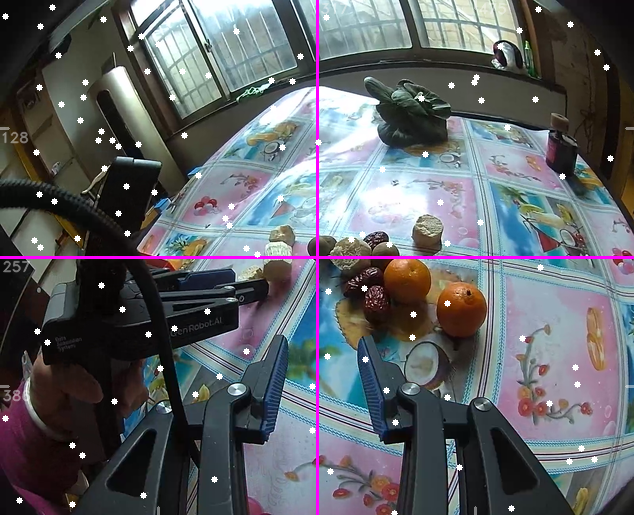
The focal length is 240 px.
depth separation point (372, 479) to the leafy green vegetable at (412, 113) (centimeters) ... 19
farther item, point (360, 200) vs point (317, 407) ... point (360, 200)
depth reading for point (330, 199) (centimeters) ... 28
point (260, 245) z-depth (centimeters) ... 26
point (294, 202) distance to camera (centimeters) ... 30
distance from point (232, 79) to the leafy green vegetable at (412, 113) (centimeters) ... 165
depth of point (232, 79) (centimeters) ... 120
